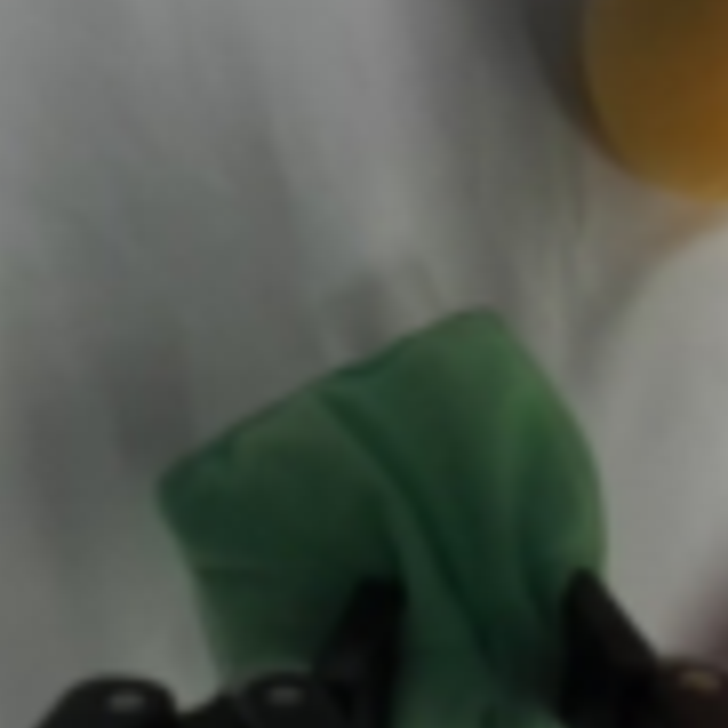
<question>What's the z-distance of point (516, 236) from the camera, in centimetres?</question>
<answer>About 23.1 cm.</answer>
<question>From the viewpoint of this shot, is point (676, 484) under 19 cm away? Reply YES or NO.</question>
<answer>NO.</answer>
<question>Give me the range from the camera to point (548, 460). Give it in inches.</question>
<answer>About 6.3 in.</answer>
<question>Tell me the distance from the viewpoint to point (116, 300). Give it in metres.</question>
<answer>About 0.212 m.</answer>
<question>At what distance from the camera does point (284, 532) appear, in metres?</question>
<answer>About 0.157 m.</answer>
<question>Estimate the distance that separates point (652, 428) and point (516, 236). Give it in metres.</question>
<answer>About 0.057 m.</answer>
